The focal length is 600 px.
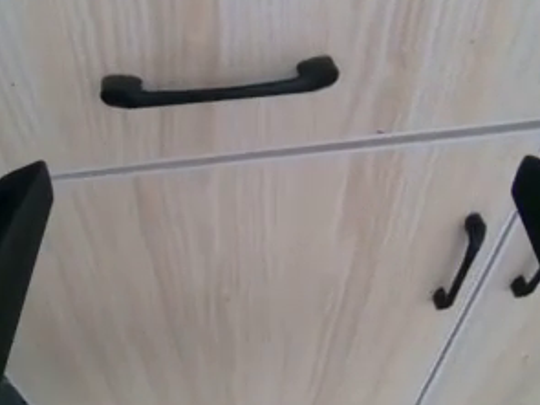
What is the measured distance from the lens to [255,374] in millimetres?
676

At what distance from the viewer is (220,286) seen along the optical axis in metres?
0.513

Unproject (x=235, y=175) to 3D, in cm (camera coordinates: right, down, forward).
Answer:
(-2.4, -1.8, 40.2)

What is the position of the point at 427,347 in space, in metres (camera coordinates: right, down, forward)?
(0.184, 0.170, 0.713)

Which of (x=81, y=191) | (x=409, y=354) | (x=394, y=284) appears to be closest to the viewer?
(x=81, y=191)

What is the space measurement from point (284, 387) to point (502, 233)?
0.326 metres

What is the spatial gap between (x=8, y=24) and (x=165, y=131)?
0.108 m

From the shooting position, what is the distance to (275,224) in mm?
459

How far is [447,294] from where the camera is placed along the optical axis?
59.0 centimetres

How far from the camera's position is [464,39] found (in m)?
0.353

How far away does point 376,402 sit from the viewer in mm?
829

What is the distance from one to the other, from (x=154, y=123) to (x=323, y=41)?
107 mm

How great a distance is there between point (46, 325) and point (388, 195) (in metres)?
0.307

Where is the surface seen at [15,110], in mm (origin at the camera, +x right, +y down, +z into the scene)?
(-140, -50, 323)

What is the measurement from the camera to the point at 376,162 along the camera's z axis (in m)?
0.425

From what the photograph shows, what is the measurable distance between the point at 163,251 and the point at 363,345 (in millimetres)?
308

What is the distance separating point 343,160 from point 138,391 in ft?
1.264

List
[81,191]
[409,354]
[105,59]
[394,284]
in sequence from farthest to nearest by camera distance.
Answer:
[409,354]
[394,284]
[81,191]
[105,59]

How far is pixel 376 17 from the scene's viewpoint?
0.326m

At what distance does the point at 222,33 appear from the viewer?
312 millimetres

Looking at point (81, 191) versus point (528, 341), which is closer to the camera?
point (81, 191)

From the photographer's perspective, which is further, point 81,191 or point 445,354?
point 445,354

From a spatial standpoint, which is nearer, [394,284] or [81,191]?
[81,191]
